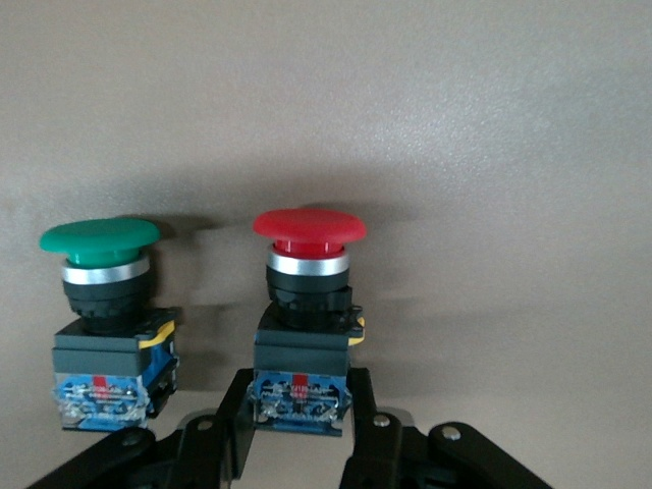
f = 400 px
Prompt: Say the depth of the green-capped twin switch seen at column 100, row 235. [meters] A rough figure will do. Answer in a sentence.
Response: Measured from the camera, the green-capped twin switch seen at column 100, row 235 is 0.14 m away.

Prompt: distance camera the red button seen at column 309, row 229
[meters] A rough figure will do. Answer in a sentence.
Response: In camera coordinates, the red button seen at column 309, row 229 has a depth of 0.13 m.

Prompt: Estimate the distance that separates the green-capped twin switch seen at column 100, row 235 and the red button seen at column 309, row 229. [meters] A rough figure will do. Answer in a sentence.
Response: As the crow flies, the green-capped twin switch seen at column 100, row 235 to the red button seen at column 309, row 229 is 0.08 m.

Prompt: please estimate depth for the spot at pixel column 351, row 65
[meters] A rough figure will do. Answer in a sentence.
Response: Along the camera's viewing axis, the spot at pixel column 351, row 65 is 0.15 m out.

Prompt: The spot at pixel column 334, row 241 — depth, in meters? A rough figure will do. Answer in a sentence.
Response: The distance between the lens and the spot at pixel column 334, row 241 is 0.13 m.

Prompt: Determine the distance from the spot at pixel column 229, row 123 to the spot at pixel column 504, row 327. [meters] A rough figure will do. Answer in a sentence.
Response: Measured point to point, the spot at pixel column 229, row 123 and the spot at pixel column 504, row 327 are 0.14 m apart.

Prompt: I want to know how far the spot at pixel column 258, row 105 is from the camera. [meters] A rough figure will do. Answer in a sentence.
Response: The spot at pixel column 258, row 105 is at a depth of 0.15 m.

